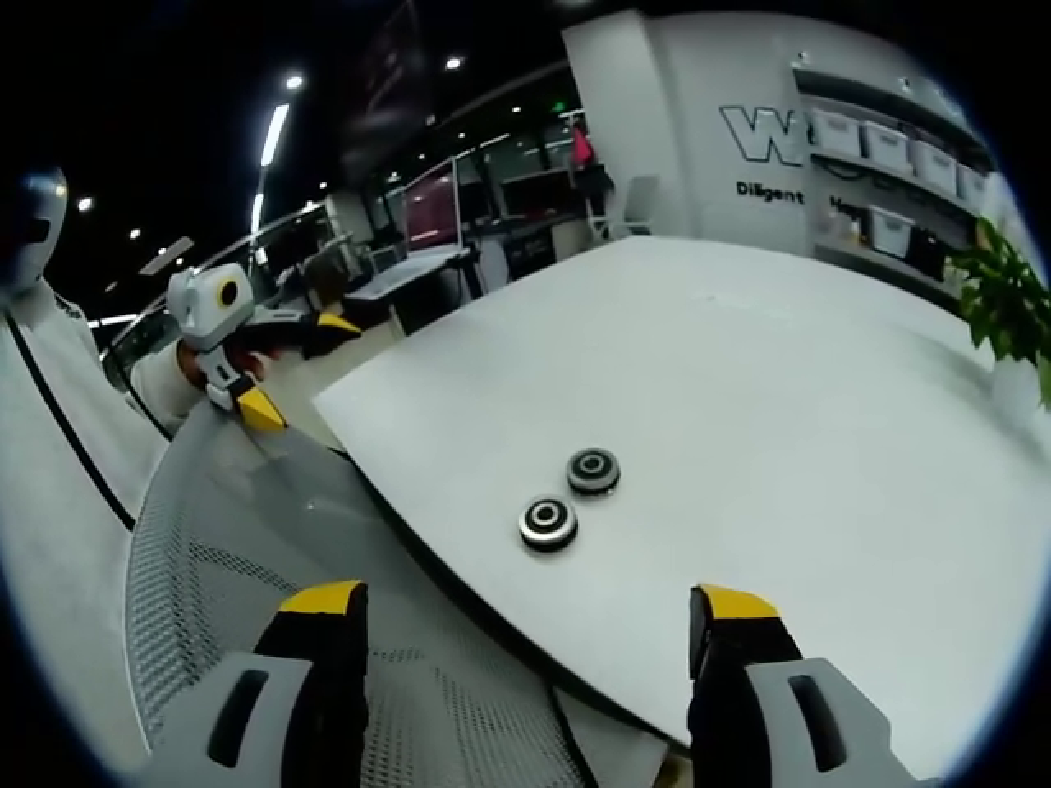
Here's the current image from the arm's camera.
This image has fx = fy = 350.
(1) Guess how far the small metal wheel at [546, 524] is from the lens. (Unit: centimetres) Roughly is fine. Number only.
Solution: 23
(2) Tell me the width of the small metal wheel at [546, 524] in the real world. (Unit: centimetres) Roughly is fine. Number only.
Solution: 4
